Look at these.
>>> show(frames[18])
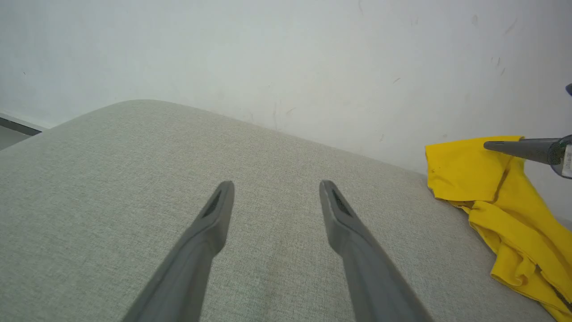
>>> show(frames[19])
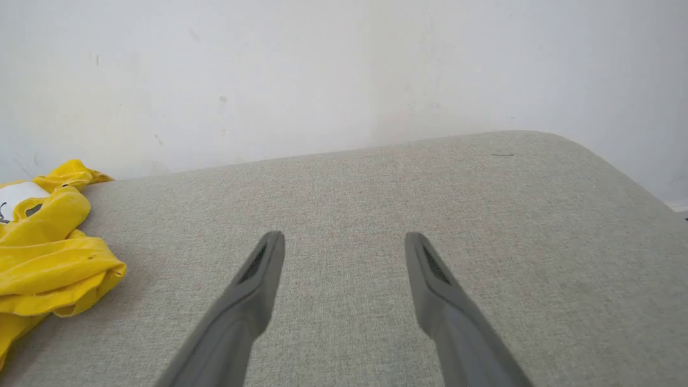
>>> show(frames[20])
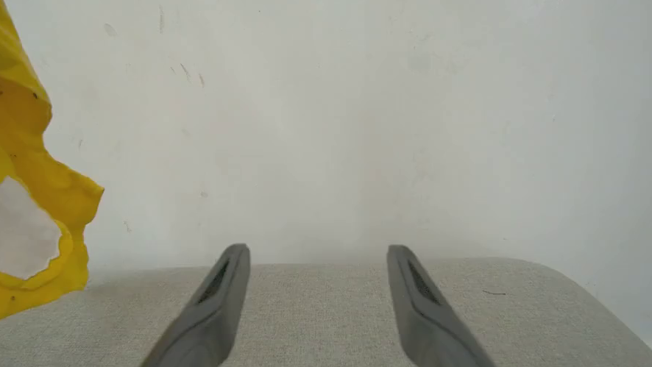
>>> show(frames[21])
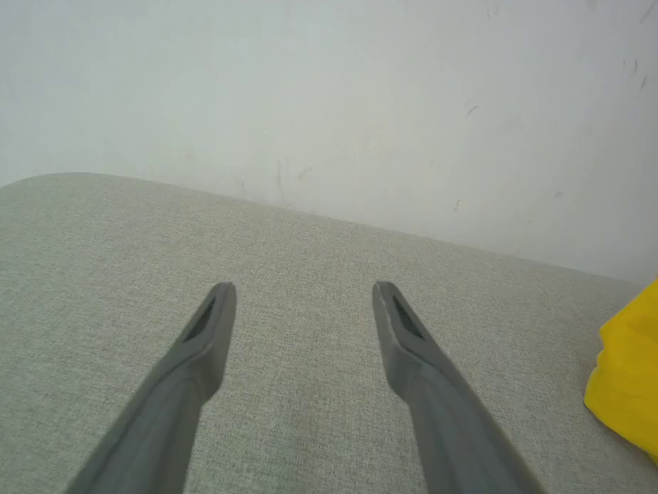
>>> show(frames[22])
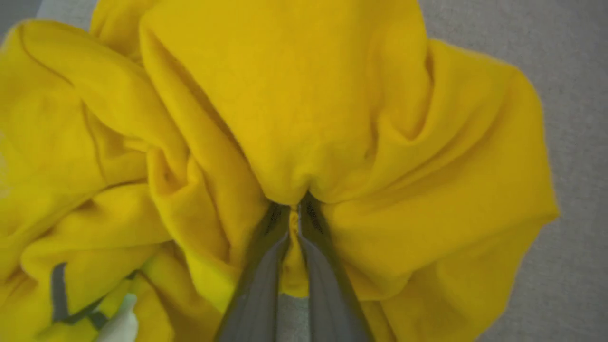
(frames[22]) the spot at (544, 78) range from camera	5 inches
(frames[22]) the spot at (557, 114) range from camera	5 inches
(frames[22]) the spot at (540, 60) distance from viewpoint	6 inches
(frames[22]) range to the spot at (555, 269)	4 inches
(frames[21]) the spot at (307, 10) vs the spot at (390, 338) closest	the spot at (390, 338)
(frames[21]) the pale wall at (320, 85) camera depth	17 inches
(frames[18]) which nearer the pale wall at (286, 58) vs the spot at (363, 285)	the spot at (363, 285)
